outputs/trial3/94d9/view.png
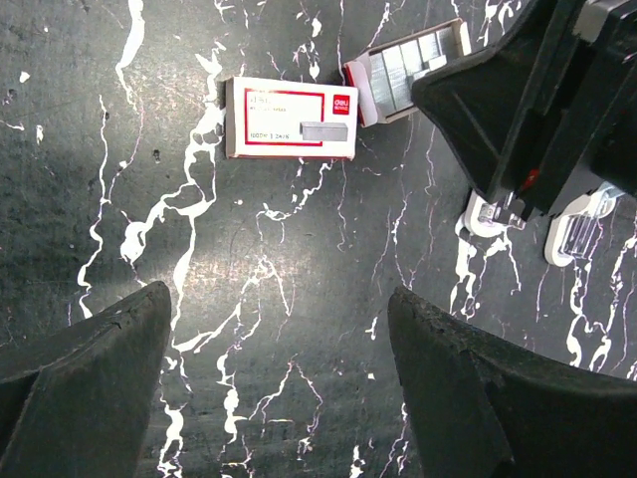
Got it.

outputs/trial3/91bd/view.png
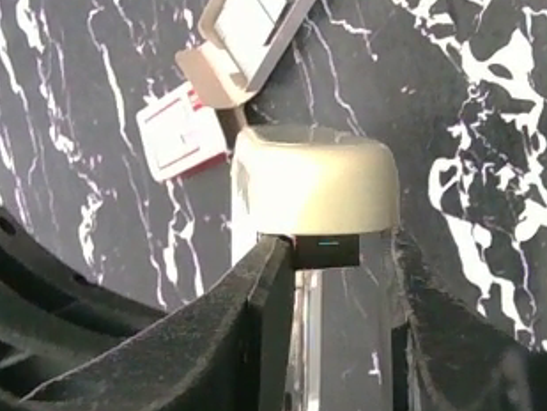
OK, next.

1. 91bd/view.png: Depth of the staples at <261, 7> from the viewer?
307 mm
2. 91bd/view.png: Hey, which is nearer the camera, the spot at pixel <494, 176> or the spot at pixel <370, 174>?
the spot at pixel <370, 174>
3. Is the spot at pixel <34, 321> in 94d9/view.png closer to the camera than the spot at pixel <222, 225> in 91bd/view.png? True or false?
true
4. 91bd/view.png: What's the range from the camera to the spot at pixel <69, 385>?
81 mm
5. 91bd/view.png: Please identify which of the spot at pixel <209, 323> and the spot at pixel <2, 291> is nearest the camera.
the spot at pixel <209, 323>
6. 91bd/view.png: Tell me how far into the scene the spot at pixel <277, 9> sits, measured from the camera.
299 mm
